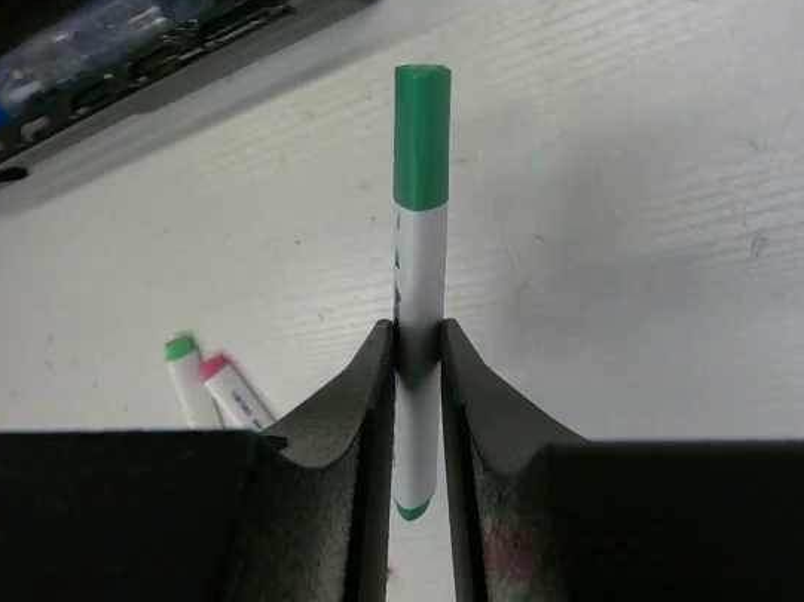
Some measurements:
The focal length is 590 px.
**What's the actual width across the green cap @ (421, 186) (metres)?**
0.012 m

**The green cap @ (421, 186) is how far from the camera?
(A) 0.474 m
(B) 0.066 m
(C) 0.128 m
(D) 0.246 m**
C

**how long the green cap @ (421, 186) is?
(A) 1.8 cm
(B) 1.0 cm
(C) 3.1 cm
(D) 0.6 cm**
C

